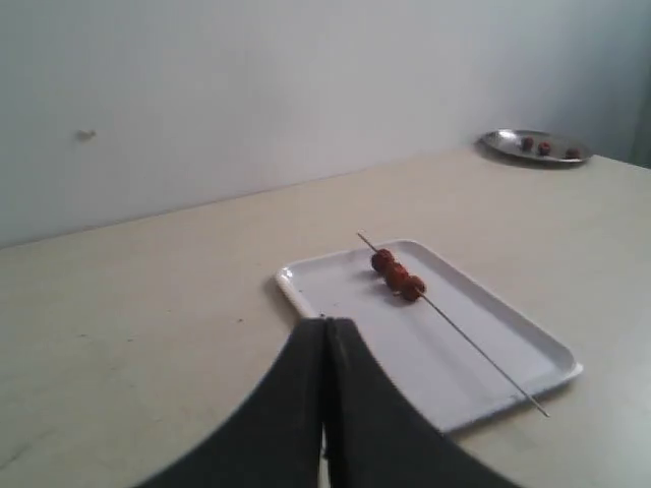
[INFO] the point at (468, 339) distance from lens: 44.8cm
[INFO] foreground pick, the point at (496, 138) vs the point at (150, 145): the point at (150, 145)
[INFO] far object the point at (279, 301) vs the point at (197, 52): the point at (197, 52)
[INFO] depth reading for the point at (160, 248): 59.9cm
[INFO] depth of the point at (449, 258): 58.1cm
